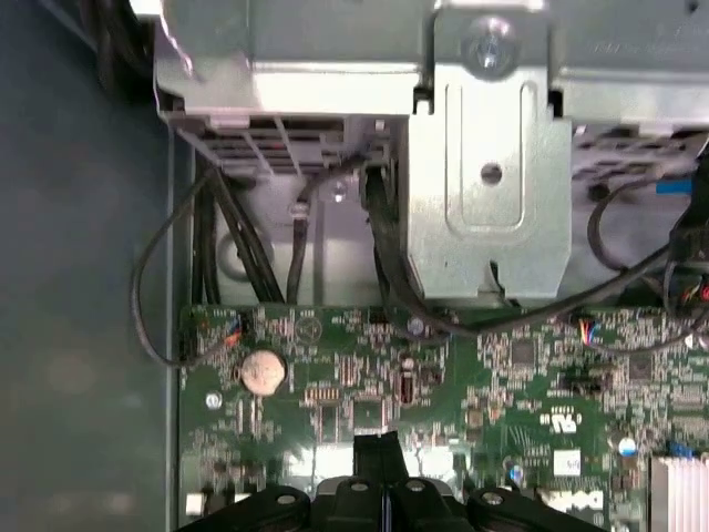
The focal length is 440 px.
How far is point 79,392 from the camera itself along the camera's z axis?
5.15 inches

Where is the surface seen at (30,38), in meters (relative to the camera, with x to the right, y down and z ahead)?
(-0.082, -0.059, 0.111)

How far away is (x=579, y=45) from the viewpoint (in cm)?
12.7

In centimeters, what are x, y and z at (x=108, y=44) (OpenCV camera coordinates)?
(-6.9, -6.4, 12.3)

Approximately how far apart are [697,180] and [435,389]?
135mm

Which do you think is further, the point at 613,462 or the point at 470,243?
the point at 613,462

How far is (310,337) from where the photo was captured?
20.7 cm

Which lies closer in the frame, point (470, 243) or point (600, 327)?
point (470, 243)

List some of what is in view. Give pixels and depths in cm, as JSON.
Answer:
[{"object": "grey metal bracket", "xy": [489, 188], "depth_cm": 12.7}, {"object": "round coin battery", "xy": [264, 372], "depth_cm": 20.0}]

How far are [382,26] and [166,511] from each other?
214 millimetres

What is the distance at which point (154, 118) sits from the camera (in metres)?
0.181

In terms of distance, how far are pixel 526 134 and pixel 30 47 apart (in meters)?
0.135

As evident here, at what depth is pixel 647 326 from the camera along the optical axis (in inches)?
8.32

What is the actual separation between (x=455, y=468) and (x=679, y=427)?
111 mm

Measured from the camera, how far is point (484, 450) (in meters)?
0.209

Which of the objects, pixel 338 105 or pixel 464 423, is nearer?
pixel 338 105

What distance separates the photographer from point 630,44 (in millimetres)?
128

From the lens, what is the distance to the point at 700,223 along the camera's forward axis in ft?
0.507
